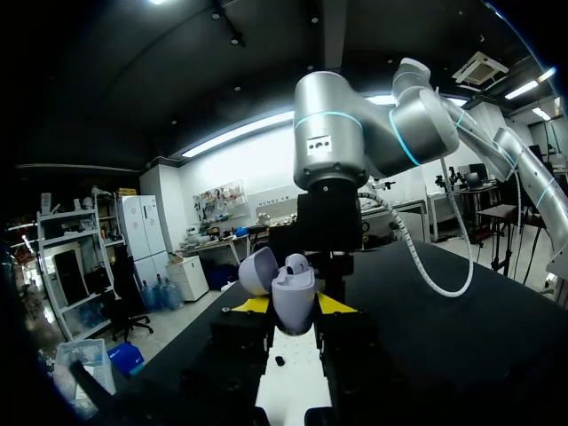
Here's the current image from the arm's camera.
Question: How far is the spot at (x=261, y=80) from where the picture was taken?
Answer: 2.424m

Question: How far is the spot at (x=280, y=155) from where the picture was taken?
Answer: 3.125m

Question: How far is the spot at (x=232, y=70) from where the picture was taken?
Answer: 2.036m

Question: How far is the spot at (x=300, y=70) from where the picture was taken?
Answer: 2.367m

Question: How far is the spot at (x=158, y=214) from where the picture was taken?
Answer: 2.888m

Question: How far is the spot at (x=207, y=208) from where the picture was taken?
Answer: 3.351m

